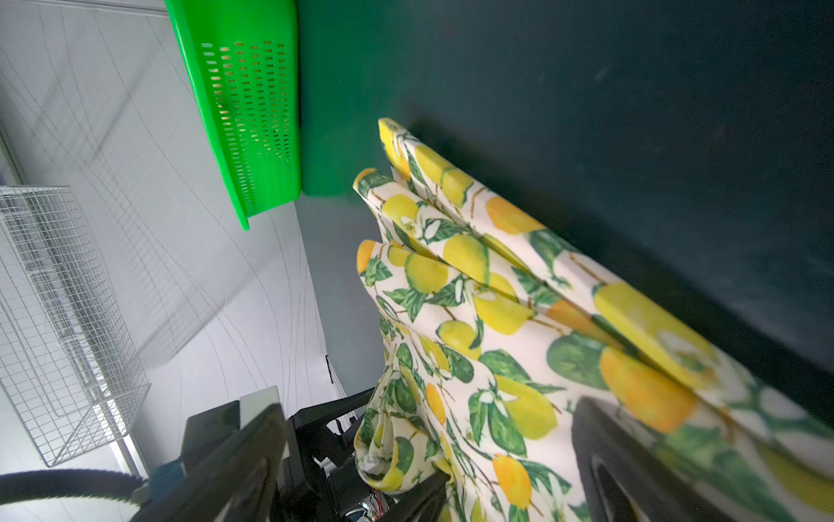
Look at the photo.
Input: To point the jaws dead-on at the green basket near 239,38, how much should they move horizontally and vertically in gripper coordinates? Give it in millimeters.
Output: 164 millimeters left and 130 millimeters up
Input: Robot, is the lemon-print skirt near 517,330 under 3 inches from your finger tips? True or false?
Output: true
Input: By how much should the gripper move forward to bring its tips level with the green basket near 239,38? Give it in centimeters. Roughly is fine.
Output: 25 centimeters
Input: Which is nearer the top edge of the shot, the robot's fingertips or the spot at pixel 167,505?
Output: the robot's fingertips
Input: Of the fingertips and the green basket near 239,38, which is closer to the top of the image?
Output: the green basket near 239,38
